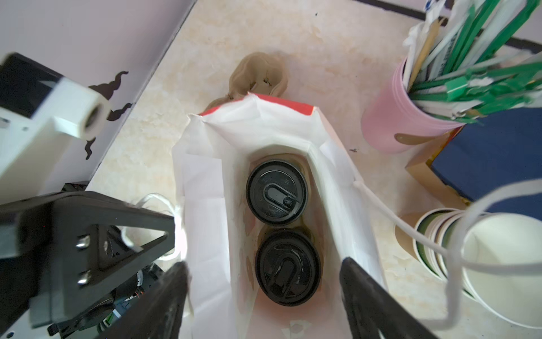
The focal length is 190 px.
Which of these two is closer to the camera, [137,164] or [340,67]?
[340,67]

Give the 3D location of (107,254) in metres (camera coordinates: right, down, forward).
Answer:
(-0.117, 0.066, 0.142)

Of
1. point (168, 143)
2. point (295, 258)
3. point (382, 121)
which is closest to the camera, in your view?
point (295, 258)

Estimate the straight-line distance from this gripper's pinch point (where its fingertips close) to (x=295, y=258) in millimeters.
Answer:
167

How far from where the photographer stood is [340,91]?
0.401 meters

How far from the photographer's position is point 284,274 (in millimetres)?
241

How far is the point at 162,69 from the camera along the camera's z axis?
1.669 ft

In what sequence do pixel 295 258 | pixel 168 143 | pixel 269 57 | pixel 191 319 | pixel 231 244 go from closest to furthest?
pixel 191 319, pixel 231 244, pixel 295 258, pixel 269 57, pixel 168 143

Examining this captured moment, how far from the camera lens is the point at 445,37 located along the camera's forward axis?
0.212 metres

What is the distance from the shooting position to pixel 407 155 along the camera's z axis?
0.354 meters

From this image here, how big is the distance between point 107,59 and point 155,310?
60.0cm

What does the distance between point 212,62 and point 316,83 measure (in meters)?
0.263

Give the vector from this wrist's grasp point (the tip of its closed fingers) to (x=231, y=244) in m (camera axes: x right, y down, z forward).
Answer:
(-0.030, 0.026, 0.090)

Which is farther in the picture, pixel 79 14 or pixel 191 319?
pixel 79 14

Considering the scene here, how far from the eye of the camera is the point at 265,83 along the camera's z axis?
41.5 cm

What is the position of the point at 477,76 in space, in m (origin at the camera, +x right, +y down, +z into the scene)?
(0.220, -0.081, 0.194)

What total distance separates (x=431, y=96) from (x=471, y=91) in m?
0.046

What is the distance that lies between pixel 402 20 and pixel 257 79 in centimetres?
32.8

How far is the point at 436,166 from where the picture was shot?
0.290m

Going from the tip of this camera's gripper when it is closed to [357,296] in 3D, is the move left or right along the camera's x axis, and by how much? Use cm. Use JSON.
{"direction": "right", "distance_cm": 4.1}

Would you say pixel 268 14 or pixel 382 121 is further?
pixel 268 14

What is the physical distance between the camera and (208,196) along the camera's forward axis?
16.5 centimetres

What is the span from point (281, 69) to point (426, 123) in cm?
24.9

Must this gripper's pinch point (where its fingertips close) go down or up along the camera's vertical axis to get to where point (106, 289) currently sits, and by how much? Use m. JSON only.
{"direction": "down", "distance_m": 0.030}

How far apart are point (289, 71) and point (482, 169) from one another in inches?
14.54

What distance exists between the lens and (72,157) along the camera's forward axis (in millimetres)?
502

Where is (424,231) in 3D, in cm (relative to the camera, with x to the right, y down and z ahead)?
(20.5, 8.4, 24.0)
